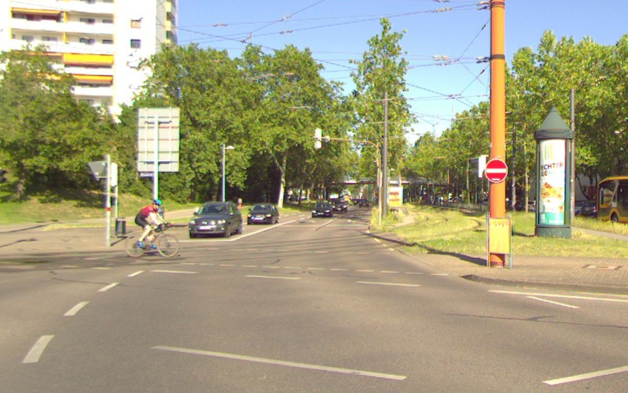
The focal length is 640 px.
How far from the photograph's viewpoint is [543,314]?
8713 millimetres

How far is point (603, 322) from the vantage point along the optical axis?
316 inches

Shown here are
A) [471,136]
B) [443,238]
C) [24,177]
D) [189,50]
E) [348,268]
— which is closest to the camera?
[348,268]

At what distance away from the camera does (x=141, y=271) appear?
14858mm

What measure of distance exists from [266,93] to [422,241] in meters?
57.4

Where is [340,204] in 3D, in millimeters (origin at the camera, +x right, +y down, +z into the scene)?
(3277, 917, 76531)

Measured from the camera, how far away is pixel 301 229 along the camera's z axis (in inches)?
1276

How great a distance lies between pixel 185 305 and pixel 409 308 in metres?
3.27

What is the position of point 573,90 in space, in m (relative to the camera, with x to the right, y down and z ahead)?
(18.14, -7.16, 42.37)

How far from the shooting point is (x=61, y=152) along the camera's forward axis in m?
51.5

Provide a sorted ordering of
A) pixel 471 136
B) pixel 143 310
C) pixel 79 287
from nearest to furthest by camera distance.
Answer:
pixel 143 310 < pixel 79 287 < pixel 471 136

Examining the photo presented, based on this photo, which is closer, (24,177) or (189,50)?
(24,177)

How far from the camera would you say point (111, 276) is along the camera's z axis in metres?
14.1

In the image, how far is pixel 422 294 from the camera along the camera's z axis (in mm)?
10938

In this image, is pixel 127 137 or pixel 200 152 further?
pixel 200 152

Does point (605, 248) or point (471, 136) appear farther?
point (471, 136)

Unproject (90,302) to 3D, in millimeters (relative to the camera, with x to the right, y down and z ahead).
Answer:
(-3271, 1530, 10268)

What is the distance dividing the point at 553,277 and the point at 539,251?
6.42m

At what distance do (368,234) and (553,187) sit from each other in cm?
837

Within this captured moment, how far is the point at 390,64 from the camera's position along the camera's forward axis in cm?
4366

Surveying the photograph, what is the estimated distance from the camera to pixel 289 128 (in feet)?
248

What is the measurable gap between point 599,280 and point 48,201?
158 feet

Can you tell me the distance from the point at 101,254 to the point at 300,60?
6035 centimetres
